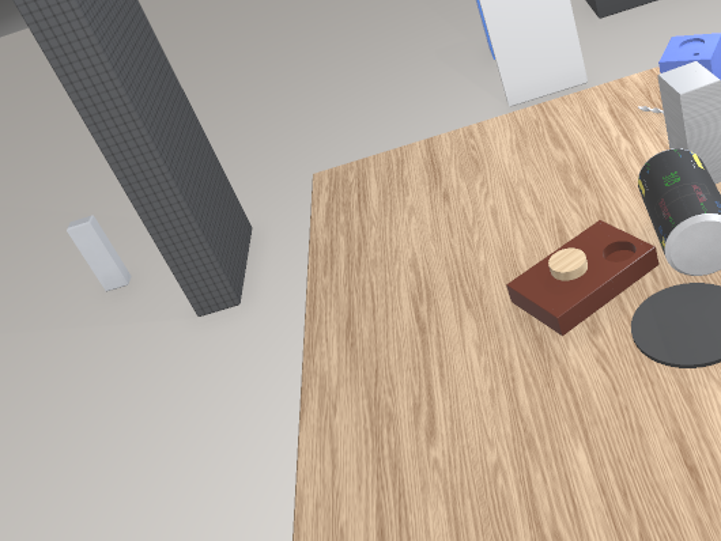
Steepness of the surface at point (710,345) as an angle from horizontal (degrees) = 0
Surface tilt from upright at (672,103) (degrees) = 0
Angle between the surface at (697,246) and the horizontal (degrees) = 90
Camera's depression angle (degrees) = 34
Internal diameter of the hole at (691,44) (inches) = 1
